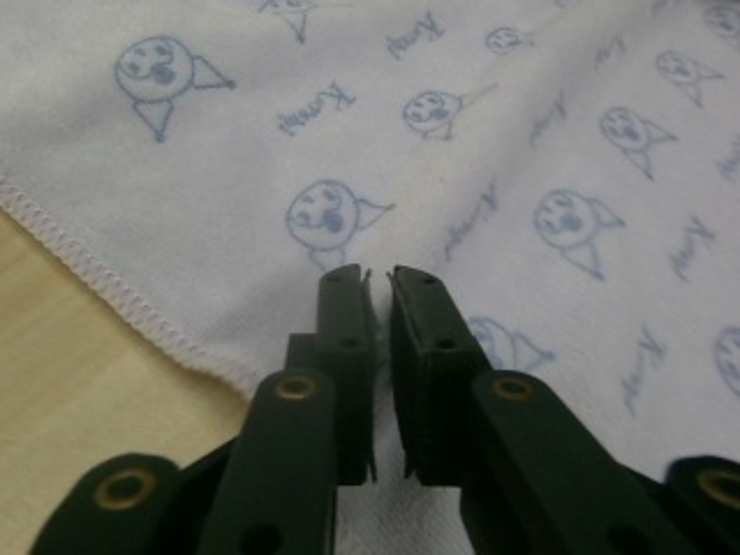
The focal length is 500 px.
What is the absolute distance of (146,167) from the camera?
0.342 ft

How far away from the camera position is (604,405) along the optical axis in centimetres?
11.4

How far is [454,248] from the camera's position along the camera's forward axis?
0.123 meters

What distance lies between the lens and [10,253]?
0.100 metres

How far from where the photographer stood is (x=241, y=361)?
0.292 feet

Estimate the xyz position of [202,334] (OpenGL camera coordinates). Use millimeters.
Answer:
(-31, -10, -89)

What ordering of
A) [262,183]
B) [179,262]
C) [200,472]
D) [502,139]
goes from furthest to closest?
[502,139], [262,183], [179,262], [200,472]

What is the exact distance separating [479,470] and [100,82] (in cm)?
11.1

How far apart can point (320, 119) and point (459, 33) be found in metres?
0.075

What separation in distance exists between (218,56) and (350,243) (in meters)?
0.066

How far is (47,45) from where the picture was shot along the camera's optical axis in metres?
0.111

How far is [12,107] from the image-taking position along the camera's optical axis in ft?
0.314

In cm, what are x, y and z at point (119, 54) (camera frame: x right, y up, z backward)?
(-6.0, 5.4, -11.5)

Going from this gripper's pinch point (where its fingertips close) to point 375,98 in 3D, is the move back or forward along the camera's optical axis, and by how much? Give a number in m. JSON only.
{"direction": "forward", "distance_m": 0.039}

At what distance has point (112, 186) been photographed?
98 mm

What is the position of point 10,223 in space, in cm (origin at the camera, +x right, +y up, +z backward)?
(-7.3, 1.1, -9.6)

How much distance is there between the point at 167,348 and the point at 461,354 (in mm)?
50

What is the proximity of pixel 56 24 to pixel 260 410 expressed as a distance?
0.375ft

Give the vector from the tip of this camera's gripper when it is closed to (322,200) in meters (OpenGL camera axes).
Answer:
(-0.011, 0.026, -0.005)

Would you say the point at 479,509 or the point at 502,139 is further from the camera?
the point at 502,139

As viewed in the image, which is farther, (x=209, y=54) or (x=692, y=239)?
(x=692, y=239)

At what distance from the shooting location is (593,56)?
19.6cm

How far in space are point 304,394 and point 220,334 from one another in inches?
1.16

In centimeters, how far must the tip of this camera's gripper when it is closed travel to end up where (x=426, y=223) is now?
2.5

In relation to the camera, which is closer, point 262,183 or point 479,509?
point 479,509

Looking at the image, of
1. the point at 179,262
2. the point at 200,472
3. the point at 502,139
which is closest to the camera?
the point at 200,472

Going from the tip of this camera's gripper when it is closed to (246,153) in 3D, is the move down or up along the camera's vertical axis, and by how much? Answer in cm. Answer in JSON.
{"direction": "up", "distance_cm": 3.7}
